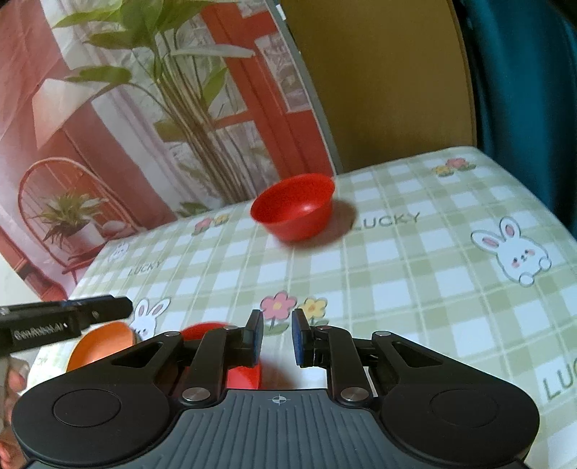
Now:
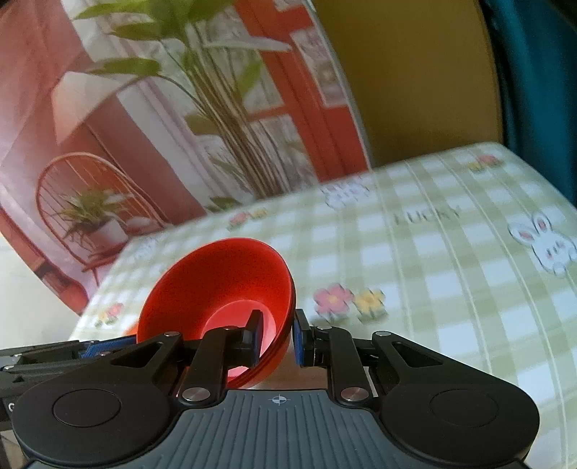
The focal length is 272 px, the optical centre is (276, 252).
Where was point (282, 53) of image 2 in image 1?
[246, 59]
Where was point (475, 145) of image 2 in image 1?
[447, 150]
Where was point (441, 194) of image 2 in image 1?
[402, 199]
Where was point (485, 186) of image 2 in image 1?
[450, 191]
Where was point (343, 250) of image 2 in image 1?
[293, 256]
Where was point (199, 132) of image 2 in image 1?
[167, 138]
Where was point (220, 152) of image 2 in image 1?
[188, 158]
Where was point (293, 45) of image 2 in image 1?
[257, 51]
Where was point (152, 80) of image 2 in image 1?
[123, 88]
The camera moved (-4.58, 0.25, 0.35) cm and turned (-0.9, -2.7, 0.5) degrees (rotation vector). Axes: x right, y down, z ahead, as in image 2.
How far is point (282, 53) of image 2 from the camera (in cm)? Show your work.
In image 1: (246, 59)
Lens distortion: too large to triangulate
Estimated depth ≈ 35.7 cm
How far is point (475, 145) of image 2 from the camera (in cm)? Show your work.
In image 1: (447, 150)
Lens distortion: too large to triangulate
Estimated depth ≈ 38.0 cm
